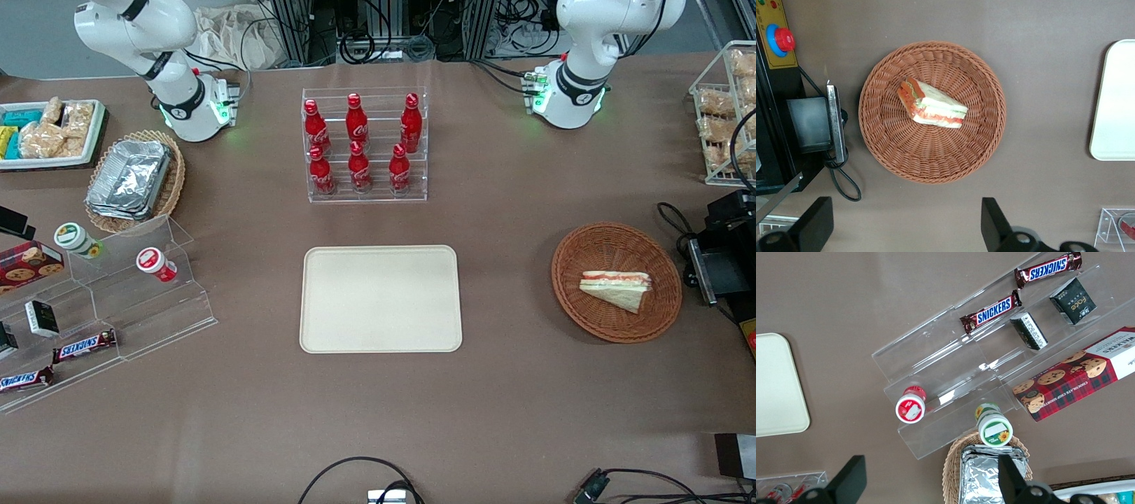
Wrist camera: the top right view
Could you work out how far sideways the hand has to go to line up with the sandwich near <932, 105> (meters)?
It comes to 0.021 meters right.
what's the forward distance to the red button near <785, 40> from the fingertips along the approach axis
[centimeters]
32.6 centimeters or so.
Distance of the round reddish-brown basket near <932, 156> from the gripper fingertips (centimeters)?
The gap is 40.9 centimeters.
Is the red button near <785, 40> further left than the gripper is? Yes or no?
yes
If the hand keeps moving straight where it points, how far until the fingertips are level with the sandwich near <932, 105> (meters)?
Estimated 0.274 meters.
